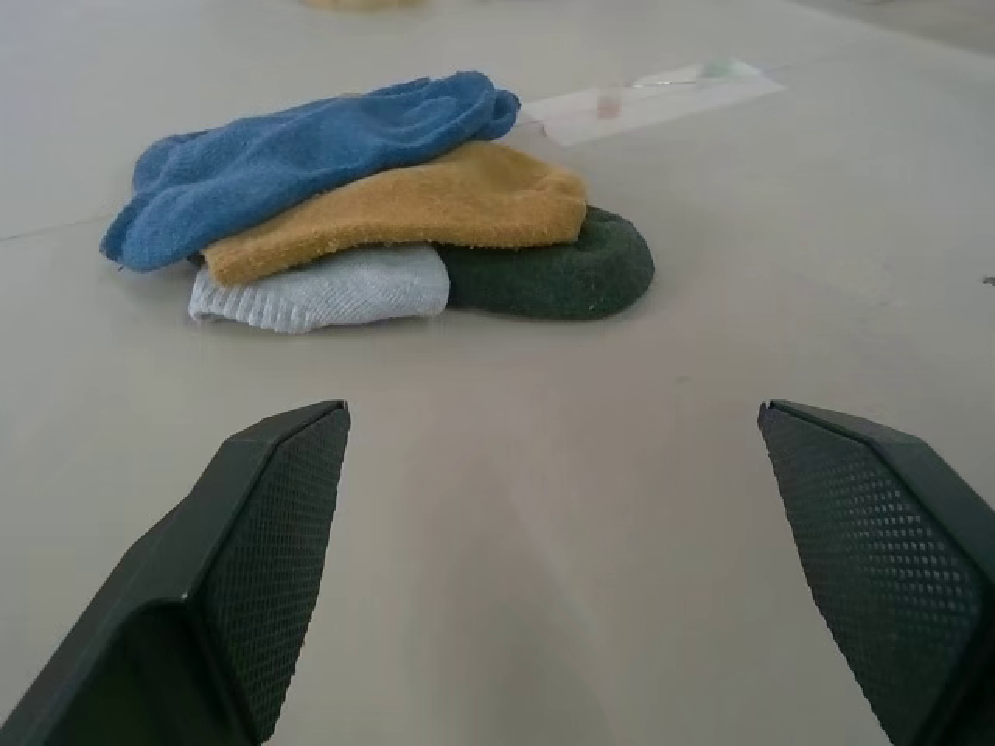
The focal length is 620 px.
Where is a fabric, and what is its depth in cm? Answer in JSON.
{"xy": [209, 185], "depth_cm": 23.0}
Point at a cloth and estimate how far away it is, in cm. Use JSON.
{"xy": [370, 283], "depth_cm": 21.4}
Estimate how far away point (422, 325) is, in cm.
22.3
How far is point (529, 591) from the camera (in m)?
0.150
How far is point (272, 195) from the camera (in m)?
0.228
